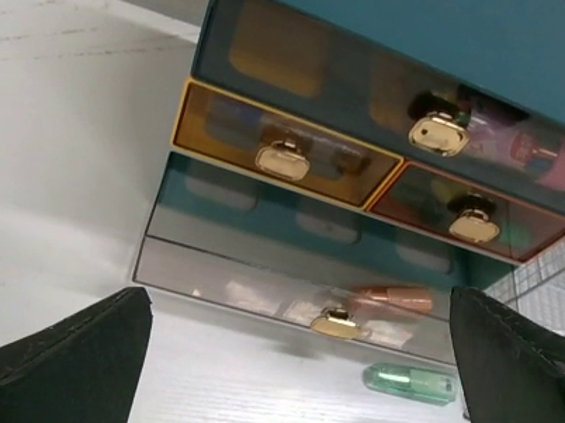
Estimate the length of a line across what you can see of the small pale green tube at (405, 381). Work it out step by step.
Real span ≈ 8.6 cm
Endpoints: (364, 372), (455, 392)
Span in the image = √((455 − 364)² + (392 − 372)²) = 93 px
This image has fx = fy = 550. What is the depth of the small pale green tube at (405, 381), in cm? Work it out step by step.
Depth = focal length × real span / span in the image = 550 × 8.6 / 93 = 50.9 cm
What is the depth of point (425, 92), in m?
0.349
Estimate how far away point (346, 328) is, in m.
0.431
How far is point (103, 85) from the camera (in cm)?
52.2
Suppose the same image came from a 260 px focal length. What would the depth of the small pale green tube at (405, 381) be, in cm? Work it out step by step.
Depth = focal length × real span / span in the image = 260 × 8.6 / 93 = 24.0 cm
